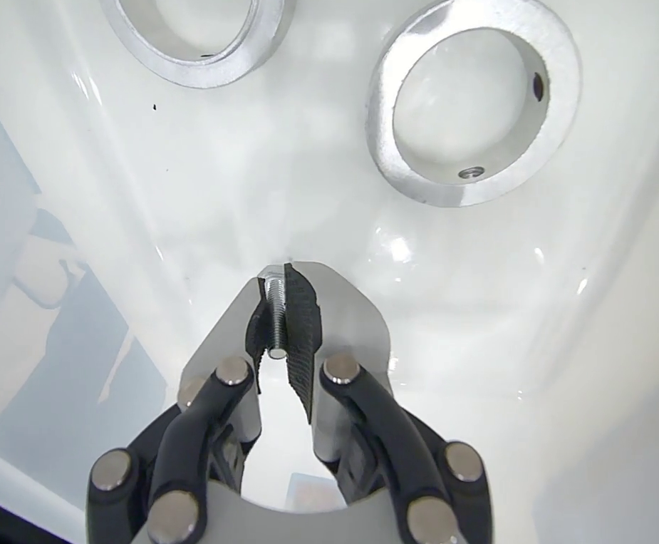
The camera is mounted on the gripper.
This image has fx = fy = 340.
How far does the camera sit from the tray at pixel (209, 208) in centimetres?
about 13.1 centimeters

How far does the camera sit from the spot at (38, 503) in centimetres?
about 9.3 centimeters

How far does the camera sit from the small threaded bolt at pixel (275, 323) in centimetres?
about 12.1 centimeters

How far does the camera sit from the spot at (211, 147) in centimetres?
about 11.6 centimeters

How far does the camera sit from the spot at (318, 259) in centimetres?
about 14.0 centimeters

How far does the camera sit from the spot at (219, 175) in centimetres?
about 12.2 centimeters

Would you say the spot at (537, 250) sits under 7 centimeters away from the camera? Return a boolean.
false

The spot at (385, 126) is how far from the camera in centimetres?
about 9.2 centimeters

